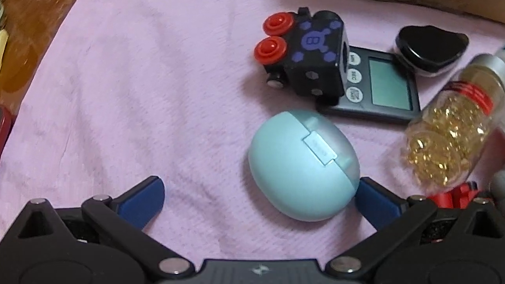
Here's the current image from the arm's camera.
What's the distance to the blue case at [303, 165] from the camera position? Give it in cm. Its depth is about 12.8 cm.
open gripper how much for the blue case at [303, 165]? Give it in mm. Just about 48 mm.
